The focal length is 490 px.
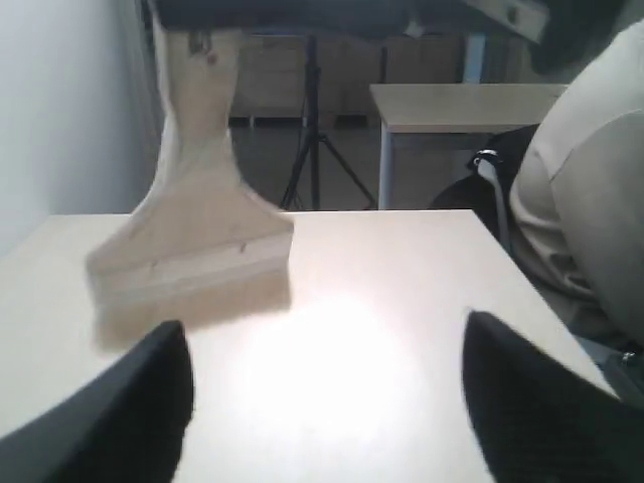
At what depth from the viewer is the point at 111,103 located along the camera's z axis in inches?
40.87

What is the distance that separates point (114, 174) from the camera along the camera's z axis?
1.040 m

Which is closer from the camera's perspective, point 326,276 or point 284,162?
point 326,276

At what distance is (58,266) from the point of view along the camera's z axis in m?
0.656

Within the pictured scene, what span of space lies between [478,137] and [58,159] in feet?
3.300

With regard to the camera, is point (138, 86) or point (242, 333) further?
point (138, 86)

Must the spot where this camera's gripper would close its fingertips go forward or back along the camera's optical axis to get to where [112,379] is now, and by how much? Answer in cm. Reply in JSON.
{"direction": "back", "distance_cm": 3.1}

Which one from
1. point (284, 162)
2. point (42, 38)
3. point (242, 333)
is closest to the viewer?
point (242, 333)

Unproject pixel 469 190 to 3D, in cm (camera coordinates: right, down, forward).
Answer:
(28.7, -5.5, 95.3)

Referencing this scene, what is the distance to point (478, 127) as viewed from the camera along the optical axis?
1326mm

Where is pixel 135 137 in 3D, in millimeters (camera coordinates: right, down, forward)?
(-434, -192, 1169)

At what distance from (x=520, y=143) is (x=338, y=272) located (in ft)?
1.712

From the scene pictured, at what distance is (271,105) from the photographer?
3.561 m

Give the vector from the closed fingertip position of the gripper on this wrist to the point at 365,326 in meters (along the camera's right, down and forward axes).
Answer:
(0.048, 0.086, 0.423)

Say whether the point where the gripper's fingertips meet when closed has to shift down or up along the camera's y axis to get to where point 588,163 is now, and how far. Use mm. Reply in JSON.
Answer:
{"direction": "up", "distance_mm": 98}

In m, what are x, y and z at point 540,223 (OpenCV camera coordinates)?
(0.310, 0.006, 0.700)

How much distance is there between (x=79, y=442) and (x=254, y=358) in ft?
1.441

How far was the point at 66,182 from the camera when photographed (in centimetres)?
84.9

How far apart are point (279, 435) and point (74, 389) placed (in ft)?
0.646

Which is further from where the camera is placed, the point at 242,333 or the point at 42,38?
the point at 42,38

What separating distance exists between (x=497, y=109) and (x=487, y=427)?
1.499 meters

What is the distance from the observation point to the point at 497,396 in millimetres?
98

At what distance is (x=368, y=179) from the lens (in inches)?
102.20

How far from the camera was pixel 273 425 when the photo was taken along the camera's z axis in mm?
420

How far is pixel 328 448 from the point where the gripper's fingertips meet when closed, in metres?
0.319

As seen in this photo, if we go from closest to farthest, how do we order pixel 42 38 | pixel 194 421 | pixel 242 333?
pixel 194 421 → pixel 242 333 → pixel 42 38
